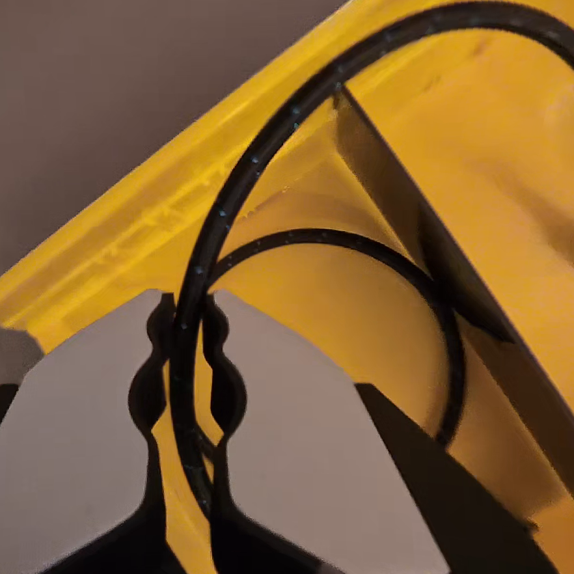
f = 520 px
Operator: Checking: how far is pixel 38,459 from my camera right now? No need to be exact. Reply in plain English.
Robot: 7 cm, roughly.
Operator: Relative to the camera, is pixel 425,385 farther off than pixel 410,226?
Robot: yes
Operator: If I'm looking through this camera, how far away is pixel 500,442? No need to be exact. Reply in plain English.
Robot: Approximately 25 cm.
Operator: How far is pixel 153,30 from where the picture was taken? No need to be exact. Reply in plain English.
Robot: Its depth is about 25 cm.
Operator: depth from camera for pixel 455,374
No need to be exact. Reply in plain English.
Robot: Around 24 cm.
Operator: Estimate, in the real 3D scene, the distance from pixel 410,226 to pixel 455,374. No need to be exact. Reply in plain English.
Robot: Straight line: 7 cm.
